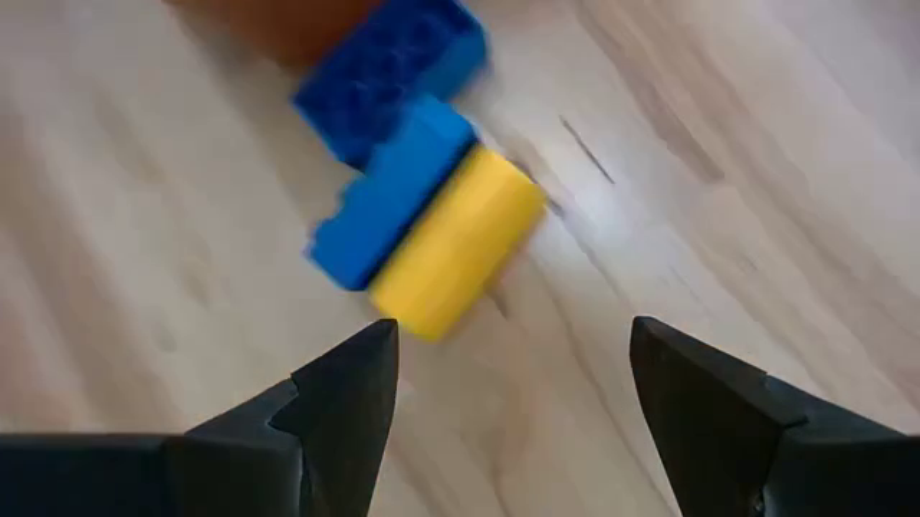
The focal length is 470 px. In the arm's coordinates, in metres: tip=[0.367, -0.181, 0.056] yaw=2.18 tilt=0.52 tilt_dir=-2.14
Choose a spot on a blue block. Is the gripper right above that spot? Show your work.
Blue block: at (384, 194)
Spot straight below the gripper: (528, 333)
Offset right in the picture ≈ -0.041 m
Offset up in the picture ≈ 0.043 m
Picture right, in the arm's axes = (cos(yaw), sin(yaw)) = (cos(2.18), sin(2.18)) = (-0.572, 0.820)
Picture up, in the arm's axes = (-sin(yaw), cos(yaw)) = (-0.820, -0.572)
Move = offset right × picture right + offset up × picture up = -0.041 × (-0.572, 0.820) + 0.043 × (-0.820, -0.572) = (-0.012, -0.058) m
Target = tip + move = (0.367, -0.181) + (-0.012, -0.058) = (0.355, -0.239) m
Length of the move = √((-0.012)² + (-0.058)²) = 0.059 m
Lined up (within 0.02 m)? 0.059 ≥ 0.02, so no
